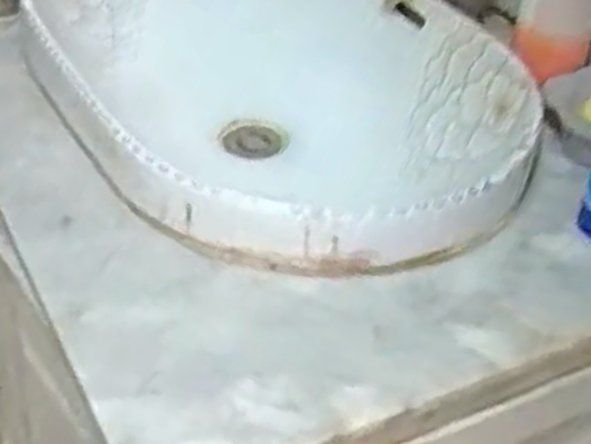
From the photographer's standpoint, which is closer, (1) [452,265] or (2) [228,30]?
(1) [452,265]

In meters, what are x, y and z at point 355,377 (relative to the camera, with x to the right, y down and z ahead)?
(0.039, 0.103, 0.635)

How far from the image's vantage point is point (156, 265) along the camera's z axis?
0.703m

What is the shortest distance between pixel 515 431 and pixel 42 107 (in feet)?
1.625

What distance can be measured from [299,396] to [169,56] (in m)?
0.634

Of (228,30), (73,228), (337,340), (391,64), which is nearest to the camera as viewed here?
(337,340)

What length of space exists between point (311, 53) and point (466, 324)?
0.490 meters

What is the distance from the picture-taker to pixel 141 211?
0.739 metres

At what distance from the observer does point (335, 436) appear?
598 mm

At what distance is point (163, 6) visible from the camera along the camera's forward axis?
3.713ft

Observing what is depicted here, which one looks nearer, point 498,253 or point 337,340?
point 337,340

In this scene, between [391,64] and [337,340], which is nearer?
[337,340]

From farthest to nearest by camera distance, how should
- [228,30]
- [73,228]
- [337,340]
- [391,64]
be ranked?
[228,30] → [391,64] → [73,228] → [337,340]

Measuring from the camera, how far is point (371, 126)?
1.021 m

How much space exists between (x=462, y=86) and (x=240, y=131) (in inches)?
9.53

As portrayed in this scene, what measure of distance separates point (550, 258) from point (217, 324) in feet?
0.890

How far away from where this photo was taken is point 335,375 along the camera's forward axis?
0.636m

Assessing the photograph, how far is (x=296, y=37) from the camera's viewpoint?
3.567 ft

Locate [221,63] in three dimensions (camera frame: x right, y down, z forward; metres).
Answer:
(-0.089, -0.192, 1.130)

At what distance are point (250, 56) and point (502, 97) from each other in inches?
14.24

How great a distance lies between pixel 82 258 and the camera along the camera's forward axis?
0.698m

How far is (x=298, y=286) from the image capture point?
693 millimetres

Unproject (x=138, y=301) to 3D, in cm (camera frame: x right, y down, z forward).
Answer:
(-11.1, 5.6, 66.6)
